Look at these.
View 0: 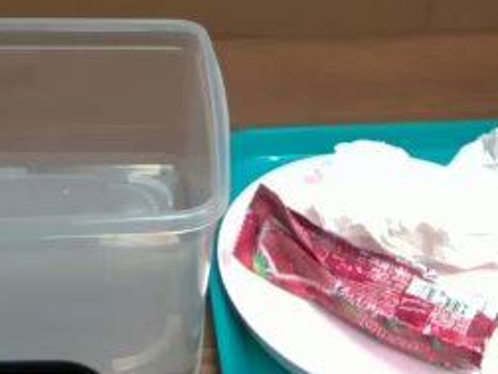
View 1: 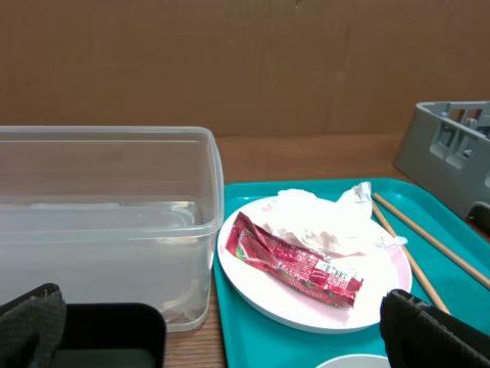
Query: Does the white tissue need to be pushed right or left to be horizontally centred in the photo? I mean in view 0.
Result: Left.
